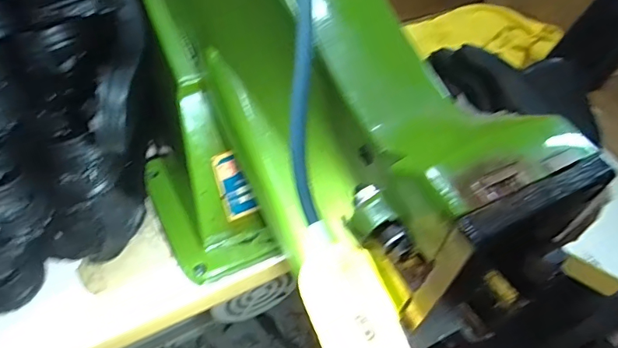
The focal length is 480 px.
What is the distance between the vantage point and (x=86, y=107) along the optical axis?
35.1cm

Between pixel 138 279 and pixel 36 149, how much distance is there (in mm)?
176

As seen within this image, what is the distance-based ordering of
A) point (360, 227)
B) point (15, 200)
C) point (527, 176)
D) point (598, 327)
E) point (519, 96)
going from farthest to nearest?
1. point (598, 327)
2. point (519, 96)
3. point (15, 200)
4. point (360, 227)
5. point (527, 176)

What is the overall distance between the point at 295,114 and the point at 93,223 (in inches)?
13.32

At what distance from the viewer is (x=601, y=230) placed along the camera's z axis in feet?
2.366

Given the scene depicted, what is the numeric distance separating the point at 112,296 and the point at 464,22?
0.805m

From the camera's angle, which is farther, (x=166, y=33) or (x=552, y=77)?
(x=552, y=77)

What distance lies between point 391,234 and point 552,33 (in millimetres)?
820

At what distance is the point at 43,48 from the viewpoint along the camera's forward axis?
1.261ft

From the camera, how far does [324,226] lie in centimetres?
22.7

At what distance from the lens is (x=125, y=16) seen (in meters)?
0.423

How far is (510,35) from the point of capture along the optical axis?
2.902 ft

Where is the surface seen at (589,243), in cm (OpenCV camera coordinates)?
(41.8, 10.4, 73.9)

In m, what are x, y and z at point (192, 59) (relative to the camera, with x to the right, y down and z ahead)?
(-0.110, -0.107, 0.443)

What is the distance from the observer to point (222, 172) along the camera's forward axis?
487 mm

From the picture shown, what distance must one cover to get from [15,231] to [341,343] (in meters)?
0.313

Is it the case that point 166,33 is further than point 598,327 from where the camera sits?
No

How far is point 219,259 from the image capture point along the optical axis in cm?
52.3

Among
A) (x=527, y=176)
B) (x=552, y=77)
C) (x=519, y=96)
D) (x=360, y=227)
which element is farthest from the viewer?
(x=552, y=77)

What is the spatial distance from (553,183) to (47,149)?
1.305ft

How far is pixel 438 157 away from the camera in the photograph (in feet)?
0.771

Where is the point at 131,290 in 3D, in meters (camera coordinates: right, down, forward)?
(-0.192, 0.126, 0.504)
